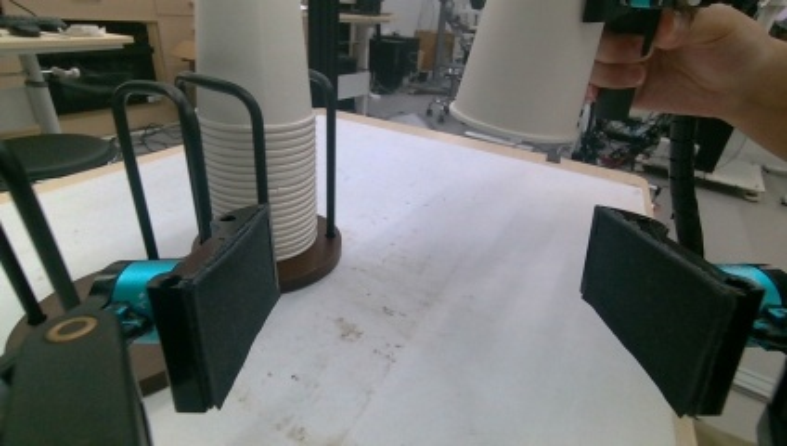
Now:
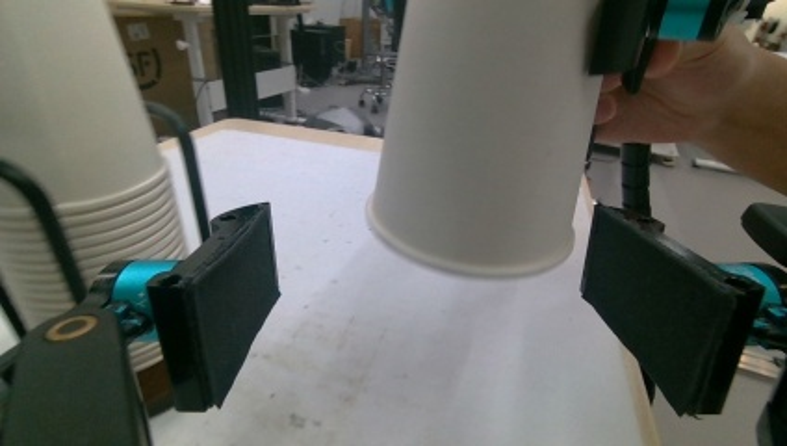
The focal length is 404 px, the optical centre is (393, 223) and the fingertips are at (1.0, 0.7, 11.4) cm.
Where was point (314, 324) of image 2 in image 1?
[399, 255]
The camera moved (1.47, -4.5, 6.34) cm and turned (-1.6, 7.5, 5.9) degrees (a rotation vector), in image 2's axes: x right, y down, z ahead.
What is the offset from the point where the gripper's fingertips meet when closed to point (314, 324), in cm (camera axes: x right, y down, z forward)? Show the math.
In image 1: (399, 255)
Lens distortion: small
Corrected for the turn = (399, 255) rotated by (1.6, -7.5, -5.9) degrees = (349, 246)
Parallax in y = 246 - 324 = -78 px
Pixels from centre = 246 - 223 = 23 px
Depth = (focal length × move down - pixels from centre × move ahead) / parallax = (404 × (-4.5) - 23 × 6.34) / (-78) = (-1818 - 145.82) / (-78) = -1963.82 / (-78) = 25.2 cm
Right of the camera = (x - centre x) × depth / focal length = (314 - 393) × 25.2 / 404 = -4.9 cm
Down from the camera = (y - centre y) × depth / focal length = (324 - 223) × 25.2 / 404 = 6.3 cm
From the fingertips = (right, down, depth) - fingertips = (-4.9, 6.3, 25.2) - (1.0, 0.7, 11.4) = (-5.9, 5.6, 13.8) cm
Between the fingers? no
